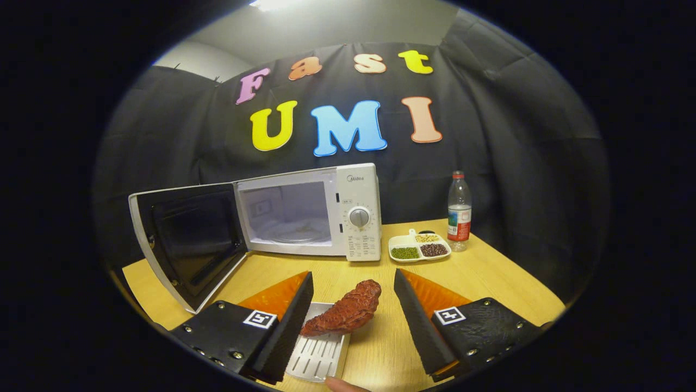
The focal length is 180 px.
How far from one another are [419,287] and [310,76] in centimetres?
116.2

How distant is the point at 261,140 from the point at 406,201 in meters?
0.824

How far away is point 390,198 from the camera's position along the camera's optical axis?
2.504ft

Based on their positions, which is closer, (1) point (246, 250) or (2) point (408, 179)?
(1) point (246, 250)

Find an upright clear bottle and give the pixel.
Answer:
(459, 212)

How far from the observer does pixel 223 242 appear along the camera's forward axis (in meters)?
0.350

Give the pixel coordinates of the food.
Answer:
[345,313]

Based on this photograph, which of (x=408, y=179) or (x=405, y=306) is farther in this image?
(x=408, y=179)

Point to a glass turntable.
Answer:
(297, 233)

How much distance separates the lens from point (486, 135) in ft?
2.005

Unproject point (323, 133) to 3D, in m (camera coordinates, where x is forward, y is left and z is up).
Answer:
(0.775, 0.141, 0.373)

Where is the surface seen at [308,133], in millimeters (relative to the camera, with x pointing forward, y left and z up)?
(787, 219, 384)

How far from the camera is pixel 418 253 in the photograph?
1.180 ft

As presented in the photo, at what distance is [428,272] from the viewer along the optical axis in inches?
11.39

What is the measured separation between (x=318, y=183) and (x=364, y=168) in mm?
104

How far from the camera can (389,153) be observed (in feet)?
2.456

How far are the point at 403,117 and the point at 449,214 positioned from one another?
0.598 metres

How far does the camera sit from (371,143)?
0.755 metres

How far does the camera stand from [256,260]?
0.394 m

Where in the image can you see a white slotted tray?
[317, 354]

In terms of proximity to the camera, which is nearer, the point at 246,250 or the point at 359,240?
the point at 359,240

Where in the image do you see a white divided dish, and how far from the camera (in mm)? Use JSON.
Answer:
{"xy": [419, 247], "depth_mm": 379}

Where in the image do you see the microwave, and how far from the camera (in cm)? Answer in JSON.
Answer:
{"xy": [309, 215], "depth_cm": 39.2}
